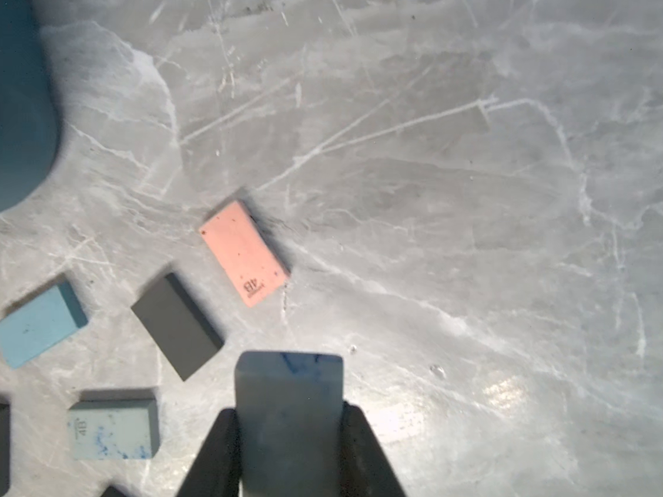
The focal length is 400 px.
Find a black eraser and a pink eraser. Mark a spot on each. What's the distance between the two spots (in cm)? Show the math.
Black eraser: pixel (168, 312), depth ≈ 19.7 cm
Pink eraser: pixel (231, 234), depth ≈ 19.3 cm
Difference in the image plane ≈ 4.8 cm
Depth difference = 19.7 − 19.3 = 0.4 cm
Straight-line distance = √(difference in the image plane² + depth difference²) = √(4.8² + 0.4²) = 4.8 cm
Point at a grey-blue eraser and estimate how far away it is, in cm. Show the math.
Position in the image: (51, 318)
Opposite edges: (26, 304), (52, 346)
Span in pixels = √((52 − 26)² + (346 − 304)²) = 49 px
True span ≈ 2.5 cm
Distance from the camera = focal length × true span / span in pixels = 400 × 2.5 / 49 = 20.4 cm
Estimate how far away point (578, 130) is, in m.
0.18
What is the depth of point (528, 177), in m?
0.19
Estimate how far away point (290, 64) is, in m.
0.20
